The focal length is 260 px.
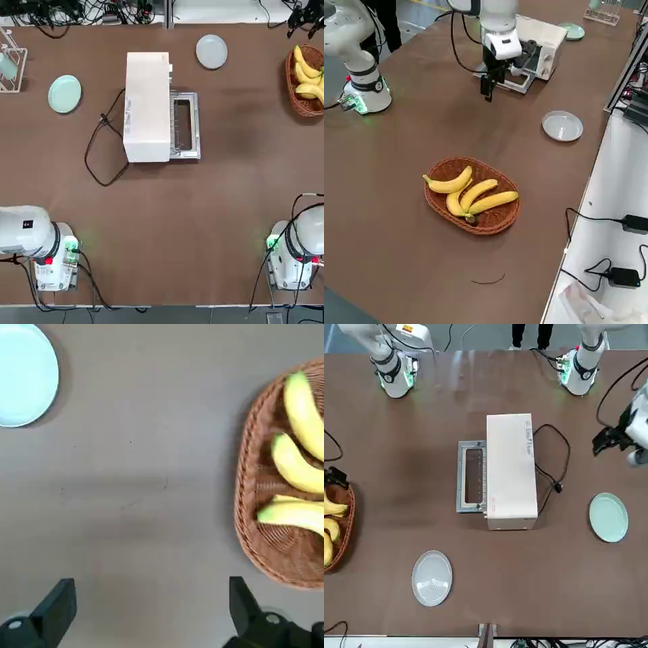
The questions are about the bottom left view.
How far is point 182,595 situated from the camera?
486 mm

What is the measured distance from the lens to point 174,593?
19.17 inches

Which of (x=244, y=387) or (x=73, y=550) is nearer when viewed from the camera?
(x=244, y=387)

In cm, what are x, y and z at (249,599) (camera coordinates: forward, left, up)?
(10.9, -3.7, -4.8)

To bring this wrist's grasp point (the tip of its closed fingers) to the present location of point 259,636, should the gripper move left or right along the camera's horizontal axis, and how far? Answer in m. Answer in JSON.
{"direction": "right", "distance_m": 0.036}

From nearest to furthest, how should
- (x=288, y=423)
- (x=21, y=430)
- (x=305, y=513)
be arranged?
(x=305, y=513) < (x=288, y=423) < (x=21, y=430)

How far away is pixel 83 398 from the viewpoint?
462mm

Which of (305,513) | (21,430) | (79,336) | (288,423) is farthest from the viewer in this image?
(21,430)

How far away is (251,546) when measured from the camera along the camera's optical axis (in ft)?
1.33

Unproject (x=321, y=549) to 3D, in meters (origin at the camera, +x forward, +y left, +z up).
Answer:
(0.425, -0.266, -0.105)

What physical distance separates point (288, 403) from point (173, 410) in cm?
18.0

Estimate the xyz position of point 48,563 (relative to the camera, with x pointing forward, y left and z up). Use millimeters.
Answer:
(507, 219, -149)

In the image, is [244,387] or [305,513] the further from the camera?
[244,387]

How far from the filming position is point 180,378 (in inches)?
17.34

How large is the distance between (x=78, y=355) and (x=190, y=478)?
0.949 feet

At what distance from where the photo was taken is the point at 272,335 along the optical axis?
1.367 ft

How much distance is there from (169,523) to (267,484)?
0.599ft

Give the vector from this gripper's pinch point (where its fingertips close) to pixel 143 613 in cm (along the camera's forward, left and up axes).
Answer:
(34.3, 3.1, -18.9)

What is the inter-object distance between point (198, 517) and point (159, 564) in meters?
0.11

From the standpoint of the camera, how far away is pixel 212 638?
0.49 m

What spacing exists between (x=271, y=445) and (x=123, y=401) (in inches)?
10.08

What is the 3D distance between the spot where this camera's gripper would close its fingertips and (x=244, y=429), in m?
0.30

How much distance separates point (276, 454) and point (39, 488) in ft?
1.36

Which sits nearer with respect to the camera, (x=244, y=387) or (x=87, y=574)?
(x=244, y=387)

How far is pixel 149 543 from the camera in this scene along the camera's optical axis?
1.577ft

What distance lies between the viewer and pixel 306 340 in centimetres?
41.2

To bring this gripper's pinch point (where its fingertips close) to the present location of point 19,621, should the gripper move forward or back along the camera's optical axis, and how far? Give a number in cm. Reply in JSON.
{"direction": "back", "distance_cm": 5.7}
